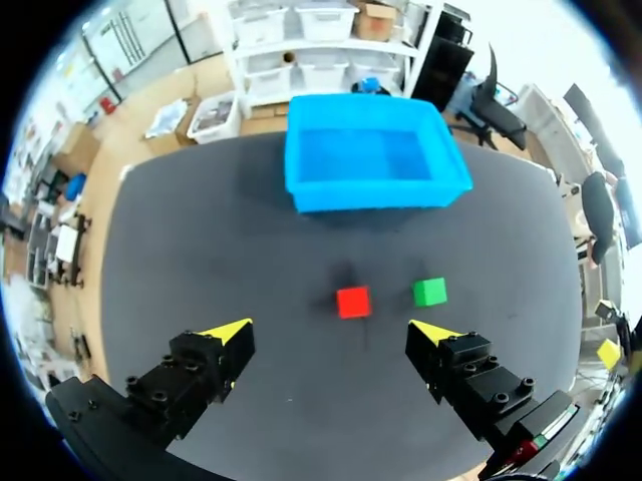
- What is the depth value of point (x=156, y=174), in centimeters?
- 27.7 centimeters
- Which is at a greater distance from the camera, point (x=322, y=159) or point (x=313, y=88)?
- point (x=313, y=88)
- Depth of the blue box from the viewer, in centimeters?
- 29.8 centimeters
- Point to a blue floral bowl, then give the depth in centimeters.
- not visible
